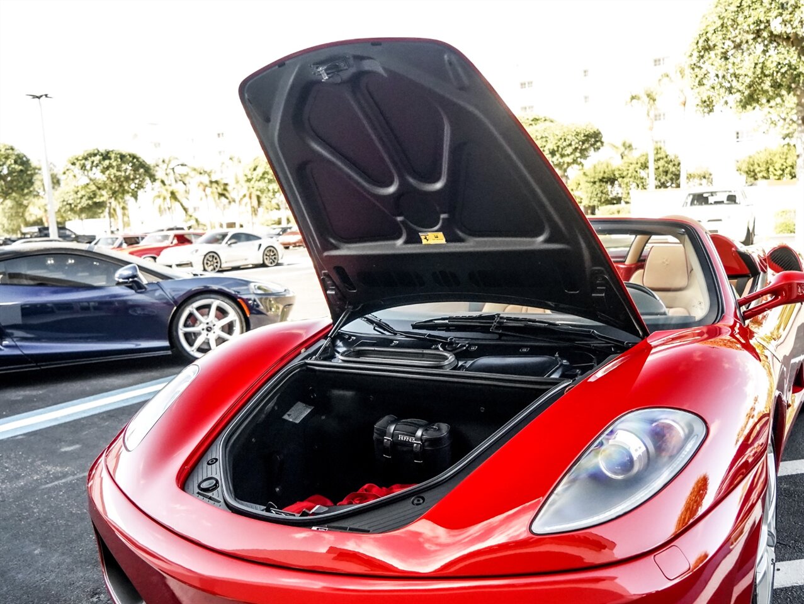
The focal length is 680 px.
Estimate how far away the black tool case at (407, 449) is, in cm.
214.8
